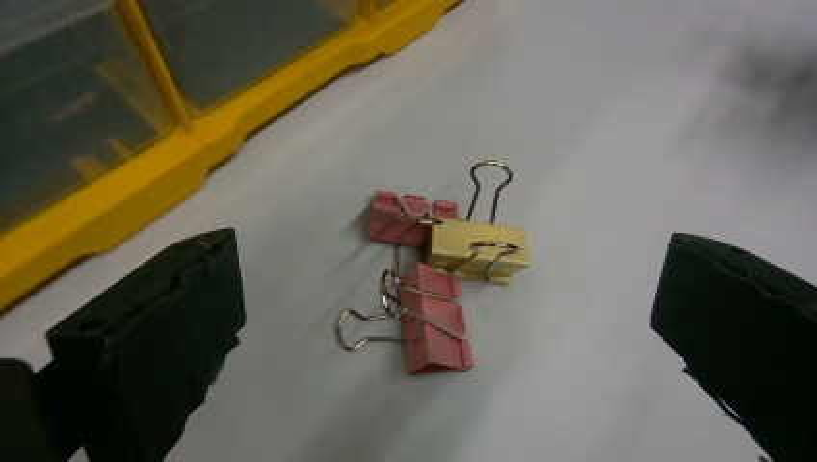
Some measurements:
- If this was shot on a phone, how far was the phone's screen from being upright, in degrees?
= 60
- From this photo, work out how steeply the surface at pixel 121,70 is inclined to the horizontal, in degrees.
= 88
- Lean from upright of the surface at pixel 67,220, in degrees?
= 80
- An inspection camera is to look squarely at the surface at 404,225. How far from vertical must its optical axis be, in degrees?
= 72
